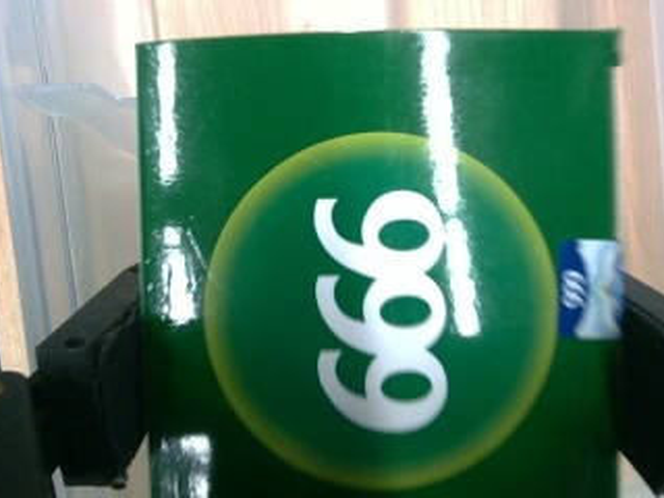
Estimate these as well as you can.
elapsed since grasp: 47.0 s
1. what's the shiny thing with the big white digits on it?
It's a glossy green box.
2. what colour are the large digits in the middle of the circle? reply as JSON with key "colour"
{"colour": "white"}
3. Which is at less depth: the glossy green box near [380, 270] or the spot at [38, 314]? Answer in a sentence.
Of the spot at [38, 314] and the glossy green box near [380, 270], the one nearer the lens is the glossy green box near [380, 270].
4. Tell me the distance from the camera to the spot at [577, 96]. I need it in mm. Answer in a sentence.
The estimated depth of the spot at [577, 96] from the camera is 66 millimetres.
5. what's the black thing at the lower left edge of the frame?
It's one of the gripper's fingers.
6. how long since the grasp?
47.0 s
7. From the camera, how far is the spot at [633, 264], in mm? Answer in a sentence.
The spot at [633, 264] appears at a camera distance of 197 millimetres.
